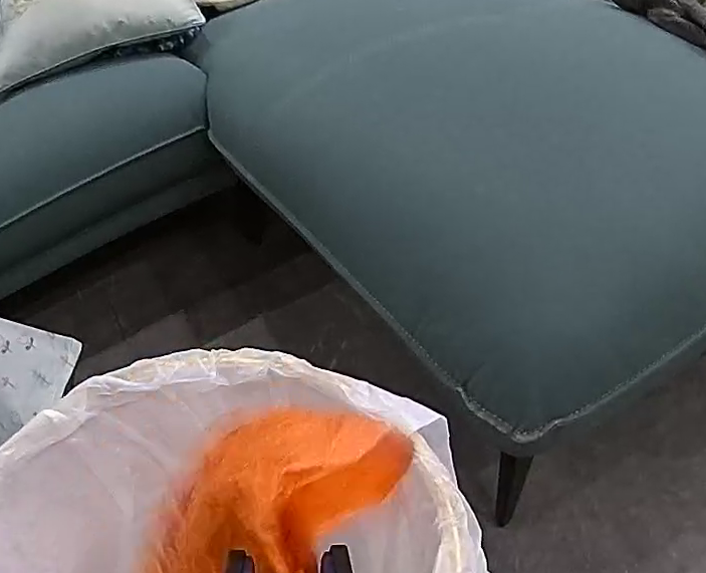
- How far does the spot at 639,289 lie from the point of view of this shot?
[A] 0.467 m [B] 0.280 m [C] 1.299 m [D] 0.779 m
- A
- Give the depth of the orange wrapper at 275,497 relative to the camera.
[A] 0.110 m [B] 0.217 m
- A
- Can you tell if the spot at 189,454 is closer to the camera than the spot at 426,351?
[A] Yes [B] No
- A
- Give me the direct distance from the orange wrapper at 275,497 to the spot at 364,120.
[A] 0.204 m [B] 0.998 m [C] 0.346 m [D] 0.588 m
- D
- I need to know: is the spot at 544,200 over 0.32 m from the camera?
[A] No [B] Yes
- B
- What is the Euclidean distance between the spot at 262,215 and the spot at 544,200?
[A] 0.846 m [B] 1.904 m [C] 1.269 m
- A
